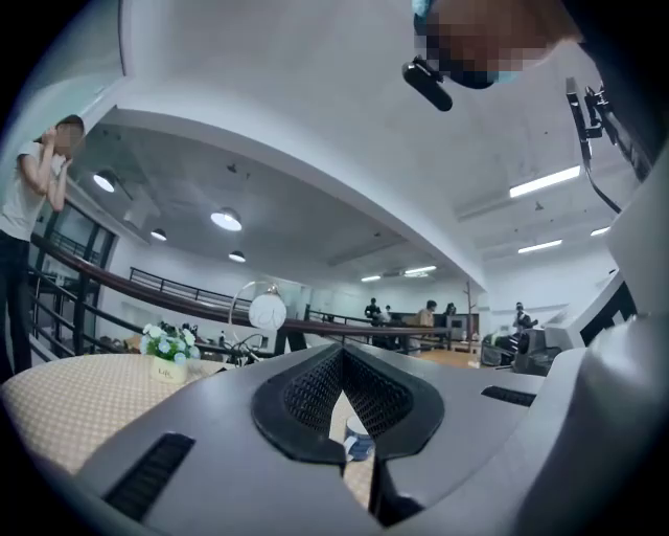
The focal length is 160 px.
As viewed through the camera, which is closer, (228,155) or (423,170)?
(228,155)

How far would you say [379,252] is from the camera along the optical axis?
4.83 metres

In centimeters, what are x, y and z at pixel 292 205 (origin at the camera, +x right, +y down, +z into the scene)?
(-95.6, -129.9, 318.0)

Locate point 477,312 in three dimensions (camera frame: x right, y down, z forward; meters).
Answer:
(4.469, 1.467, 3.969)

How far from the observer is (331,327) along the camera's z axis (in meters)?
1.05

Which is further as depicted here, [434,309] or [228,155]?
[434,309]

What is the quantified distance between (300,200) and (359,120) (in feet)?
5.88

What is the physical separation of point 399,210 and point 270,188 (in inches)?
95.00

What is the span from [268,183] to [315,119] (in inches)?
66.37

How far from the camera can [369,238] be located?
4113 millimetres

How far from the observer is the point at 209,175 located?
89.03 inches

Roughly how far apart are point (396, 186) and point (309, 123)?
4.045 ft

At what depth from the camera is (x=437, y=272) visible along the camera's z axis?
501.3cm

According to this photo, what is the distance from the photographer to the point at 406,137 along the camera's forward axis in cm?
192.9

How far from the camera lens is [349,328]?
1123 mm

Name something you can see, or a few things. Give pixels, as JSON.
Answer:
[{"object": "cup", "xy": [355, 443]}]

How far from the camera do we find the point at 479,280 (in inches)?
132.25

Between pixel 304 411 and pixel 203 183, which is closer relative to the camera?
pixel 304 411
